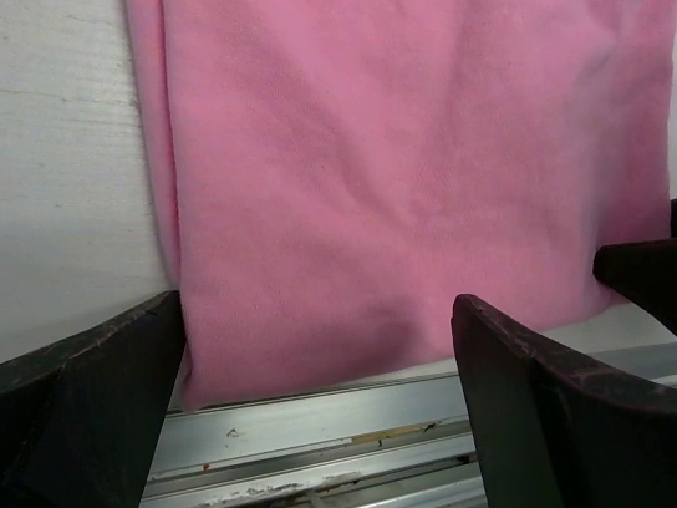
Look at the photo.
Right now, the pink cloth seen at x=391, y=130 is 6.3 centimeters from the gripper tips.
